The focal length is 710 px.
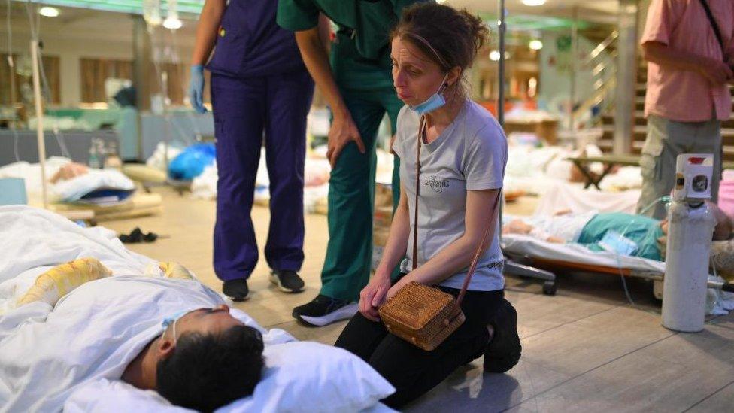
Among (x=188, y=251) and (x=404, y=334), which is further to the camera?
(x=188, y=251)

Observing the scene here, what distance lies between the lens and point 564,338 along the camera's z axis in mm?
2033

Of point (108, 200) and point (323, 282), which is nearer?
point (323, 282)

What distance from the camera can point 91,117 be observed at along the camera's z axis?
9008 mm

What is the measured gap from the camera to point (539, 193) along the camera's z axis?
5824 mm

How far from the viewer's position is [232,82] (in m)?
2.41

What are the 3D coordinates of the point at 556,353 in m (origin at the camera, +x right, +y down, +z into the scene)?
(0.51, 0.39, 1.90)

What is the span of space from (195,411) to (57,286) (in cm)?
69

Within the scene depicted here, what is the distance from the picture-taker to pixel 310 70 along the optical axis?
215cm

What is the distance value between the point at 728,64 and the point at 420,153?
5.51ft

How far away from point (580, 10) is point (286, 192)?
7.32 m

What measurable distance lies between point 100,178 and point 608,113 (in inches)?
239

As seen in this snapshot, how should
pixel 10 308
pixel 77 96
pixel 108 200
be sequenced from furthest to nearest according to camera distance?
pixel 77 96 > pixel 108 200 > pixel 10 308

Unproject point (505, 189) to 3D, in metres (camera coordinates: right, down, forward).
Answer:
(1.01, -0.12, 5.20)

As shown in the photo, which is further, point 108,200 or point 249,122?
point 108,200

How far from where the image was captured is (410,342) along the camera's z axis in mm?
1467

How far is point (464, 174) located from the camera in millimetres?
1579

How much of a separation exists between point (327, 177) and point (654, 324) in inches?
129

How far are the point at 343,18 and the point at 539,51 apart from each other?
9.55 m

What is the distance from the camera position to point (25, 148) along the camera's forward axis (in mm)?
5215

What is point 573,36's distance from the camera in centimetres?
911

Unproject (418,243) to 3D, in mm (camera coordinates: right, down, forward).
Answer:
(121, 87, 1673)

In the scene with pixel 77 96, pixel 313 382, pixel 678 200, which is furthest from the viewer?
pixel 77 96
